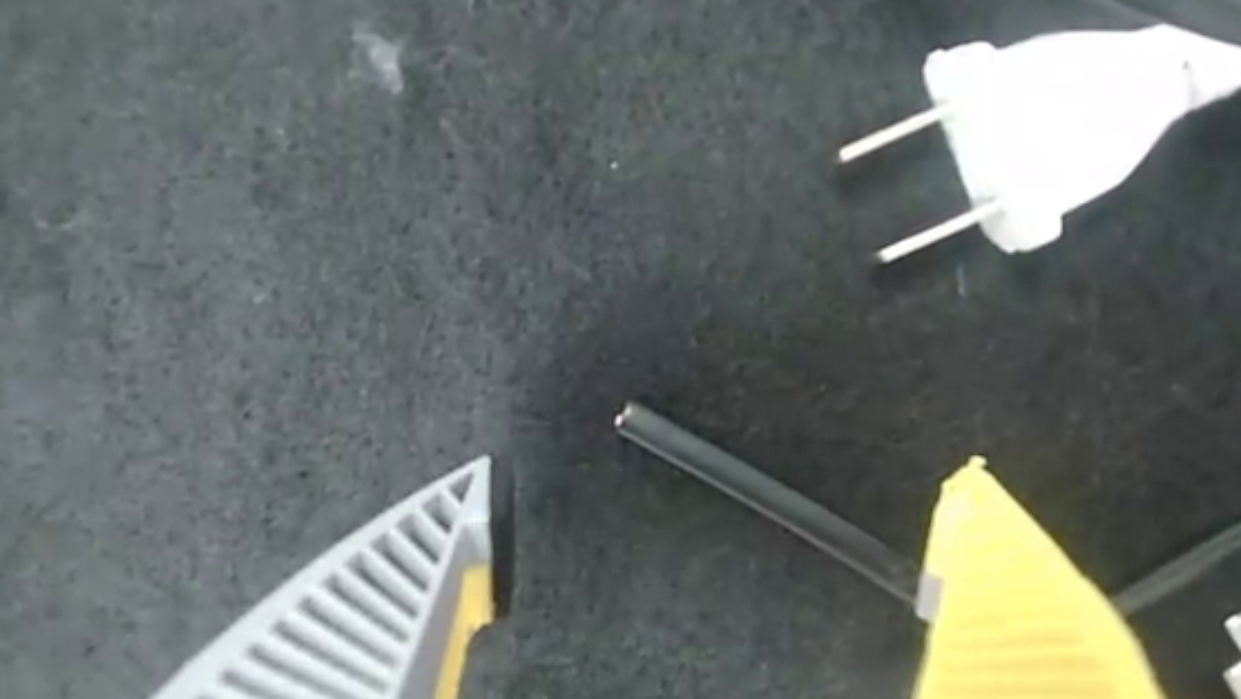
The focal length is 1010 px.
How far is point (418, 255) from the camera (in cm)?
12.8
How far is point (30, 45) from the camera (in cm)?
12.5
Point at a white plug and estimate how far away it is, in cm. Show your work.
Pixel: (1052, 117)
Edges: (1057, 35), (1077, 206)
Apparent span = sqrt((1077 - 1057)^2 + (206 - 35)^2) = 172 px
True span: about 1.9 cm
Distance from the camera = focal length * true span / apparent span = 1010 * 1.9 / 172 = 11.2 cm
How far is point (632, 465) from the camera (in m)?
0.132
